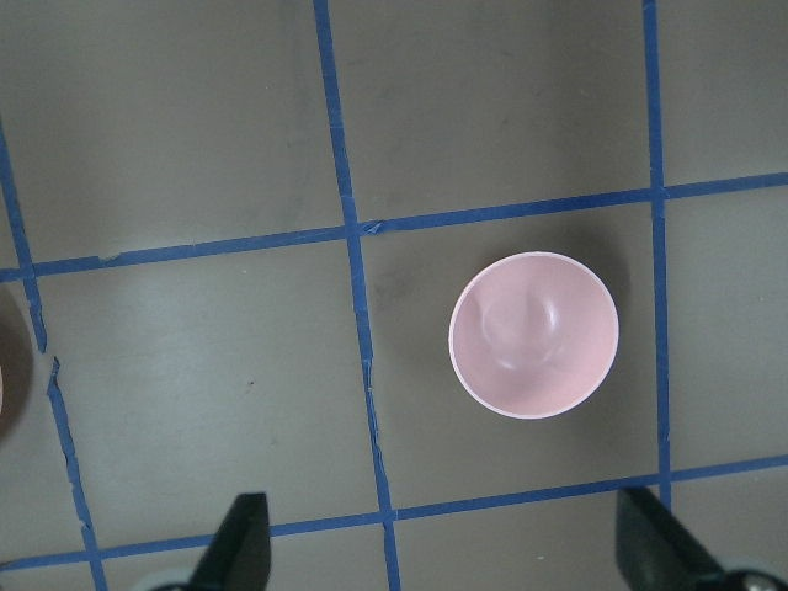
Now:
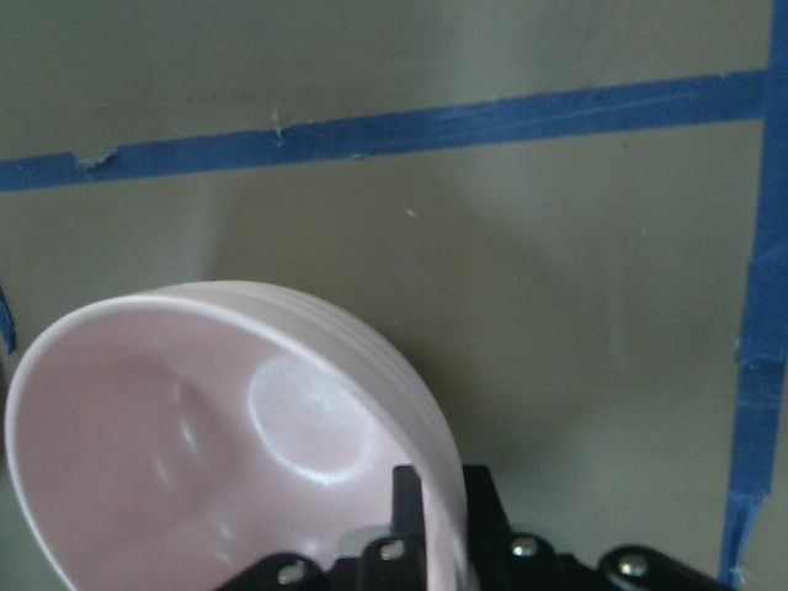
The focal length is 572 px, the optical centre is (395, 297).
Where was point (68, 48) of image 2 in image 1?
[101, 215]
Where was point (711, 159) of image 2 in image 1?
[335, 249]
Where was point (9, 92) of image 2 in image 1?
[66, 231]
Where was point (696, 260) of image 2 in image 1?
[336, 280]
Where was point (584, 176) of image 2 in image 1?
[300, 256]
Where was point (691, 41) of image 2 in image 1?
[324, 217]
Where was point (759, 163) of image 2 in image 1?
[347, 250]
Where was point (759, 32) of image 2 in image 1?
[340, 215]
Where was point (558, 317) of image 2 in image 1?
[298, 303]
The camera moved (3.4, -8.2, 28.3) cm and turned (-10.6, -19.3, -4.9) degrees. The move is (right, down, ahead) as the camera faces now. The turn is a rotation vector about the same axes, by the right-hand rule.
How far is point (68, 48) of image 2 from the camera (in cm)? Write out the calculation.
Same point in image 1: (101, 215)
Lens distortion: small
With the camera's turn undone = (101, 215) rotated by (10.6, 19.3, 4.9) degrees = (320, 101)
Disparity in x = 320 - 68 = 252 px
Pixels from centre = 320 - 395 = -75 px
Depth = (focal length * move right - pixels from centre * move ahead) / disparity = (572 * 3.4 - (-75) * 28.3) / 252 = (1944.8 - (-2122.5)) / 252 = 4067.3 / 252 = 16.1 cm
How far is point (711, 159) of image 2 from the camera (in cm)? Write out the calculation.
Same point in image 1: (335, 249)
Lens distortion: small
With the camera's turn undone = (335, 249) rotated by (10.6, 19.3, 4.9) degrees = (541, 139)
Disparity in x = 541 - 711 = -170 px
Pixels from centre = 541 - 395 = 146 px
Depth = (focal length * move right - pixels from centre * move ahead) / disparity = (572 * 3.4 - 146 * 28.3) / (-170) = (1944.8 - 4131.8) / (-170) = -2187 / (-170) = 12.9 cm
